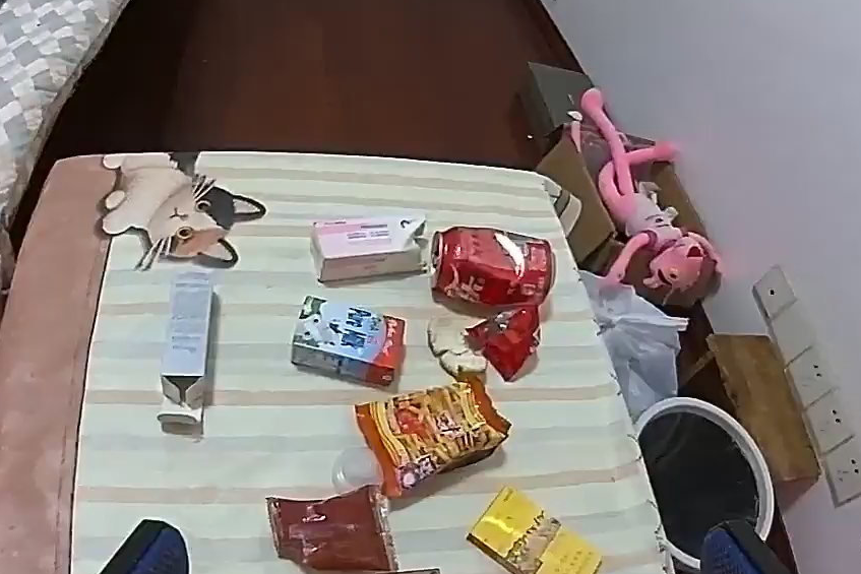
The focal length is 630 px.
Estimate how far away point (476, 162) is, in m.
1.421
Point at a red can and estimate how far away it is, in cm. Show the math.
Location: (484, 265)
Edges: (432, 264), (553, 270)
Apparent span = sqrt((553 - 432)^2 + (270 - 264)^2) = 121 px
Actual span ≈ 11.2 cm
Depth = focal length * actual span / apparent span = 630 * 11.2 / 121 = 58.3 cm
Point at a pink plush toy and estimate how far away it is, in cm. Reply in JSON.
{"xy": [681, 256], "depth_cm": 103.4}
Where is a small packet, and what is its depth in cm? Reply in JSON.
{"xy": [433, 431], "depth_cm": 49.1}
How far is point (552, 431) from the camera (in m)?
0.540
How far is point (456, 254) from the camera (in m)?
0.551
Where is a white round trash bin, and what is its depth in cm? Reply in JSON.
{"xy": [703, 462], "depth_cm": 87.4}
